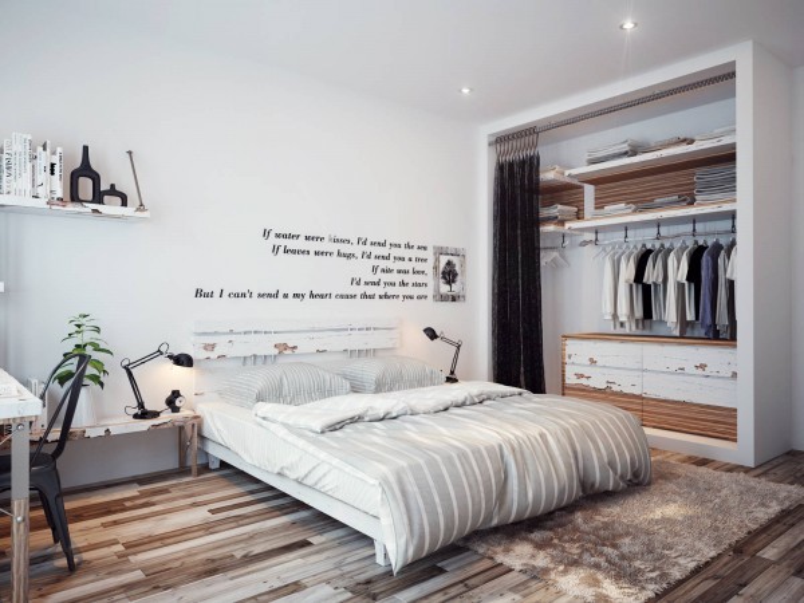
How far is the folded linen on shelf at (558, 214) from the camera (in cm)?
550.4
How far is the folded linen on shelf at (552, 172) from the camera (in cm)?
520.7
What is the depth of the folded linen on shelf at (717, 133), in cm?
416.8
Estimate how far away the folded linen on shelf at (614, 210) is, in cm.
498.2
